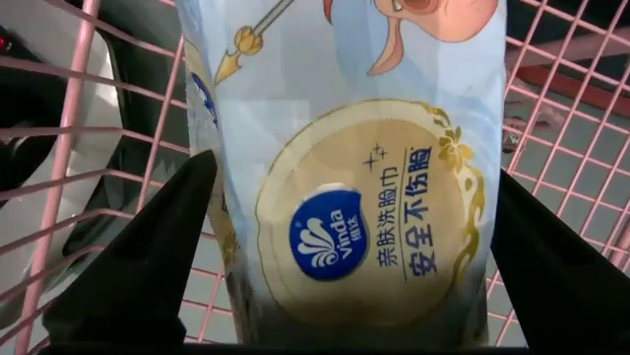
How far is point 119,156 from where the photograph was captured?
1.997 ft

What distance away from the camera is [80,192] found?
579 mm

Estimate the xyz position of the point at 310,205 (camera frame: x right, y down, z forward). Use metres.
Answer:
(-0.001, 0.007, 0.079)

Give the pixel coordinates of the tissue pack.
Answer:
(364, 197)

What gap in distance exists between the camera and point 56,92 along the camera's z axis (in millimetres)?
553

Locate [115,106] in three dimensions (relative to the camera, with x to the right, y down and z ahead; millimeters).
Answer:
(-346, -126, 562)

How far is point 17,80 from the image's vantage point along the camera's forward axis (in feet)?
1.807

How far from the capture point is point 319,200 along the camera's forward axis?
79 mm

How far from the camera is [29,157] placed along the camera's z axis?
0.586m

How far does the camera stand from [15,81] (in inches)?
21.73

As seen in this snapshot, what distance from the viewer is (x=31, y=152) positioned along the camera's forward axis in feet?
1.913
